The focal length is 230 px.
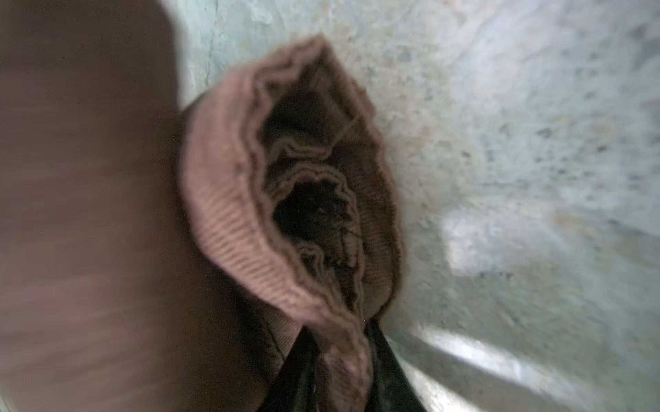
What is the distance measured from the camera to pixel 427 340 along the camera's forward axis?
7.9 cm

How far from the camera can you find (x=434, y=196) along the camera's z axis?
6.2cm

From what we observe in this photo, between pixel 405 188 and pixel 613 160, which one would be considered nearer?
pixel 613 160

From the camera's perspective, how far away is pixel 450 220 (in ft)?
0.201

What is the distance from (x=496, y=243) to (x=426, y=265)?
0.020 m

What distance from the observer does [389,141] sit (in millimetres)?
66

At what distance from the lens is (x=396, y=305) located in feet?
0.273

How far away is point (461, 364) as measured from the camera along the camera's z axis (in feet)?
0.238

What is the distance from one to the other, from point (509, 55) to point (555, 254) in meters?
0.039

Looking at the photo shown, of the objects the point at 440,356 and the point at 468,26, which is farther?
the point at 440,356

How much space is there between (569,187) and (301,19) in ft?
0.269

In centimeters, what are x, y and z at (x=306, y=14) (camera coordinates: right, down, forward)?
(-1.0, -5.5, 7.2)

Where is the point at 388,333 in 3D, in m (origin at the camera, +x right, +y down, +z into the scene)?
(0.020, 0.048, 0.091)

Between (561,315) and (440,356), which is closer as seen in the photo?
(561,315)

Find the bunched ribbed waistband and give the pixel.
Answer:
[250,214]

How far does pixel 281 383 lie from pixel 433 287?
0.050 m

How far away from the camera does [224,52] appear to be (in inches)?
4.29

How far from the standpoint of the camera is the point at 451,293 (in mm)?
67
